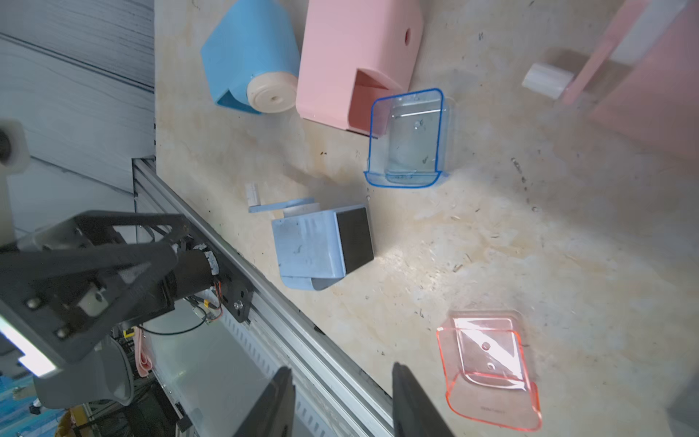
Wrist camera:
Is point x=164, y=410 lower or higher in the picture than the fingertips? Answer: lower
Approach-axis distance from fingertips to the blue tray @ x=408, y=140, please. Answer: 13.7 centimeters
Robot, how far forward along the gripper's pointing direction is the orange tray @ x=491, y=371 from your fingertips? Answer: 6.1 centimeters
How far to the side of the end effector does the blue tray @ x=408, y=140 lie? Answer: right: 4.8 centimeters
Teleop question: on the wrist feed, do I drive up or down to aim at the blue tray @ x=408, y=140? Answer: up
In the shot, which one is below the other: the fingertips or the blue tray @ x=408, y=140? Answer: the fingertips
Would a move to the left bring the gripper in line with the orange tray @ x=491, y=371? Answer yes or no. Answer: no
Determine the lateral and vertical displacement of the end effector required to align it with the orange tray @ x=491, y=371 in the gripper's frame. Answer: right: 11.1 centimeters and down: 8.3 centimeters
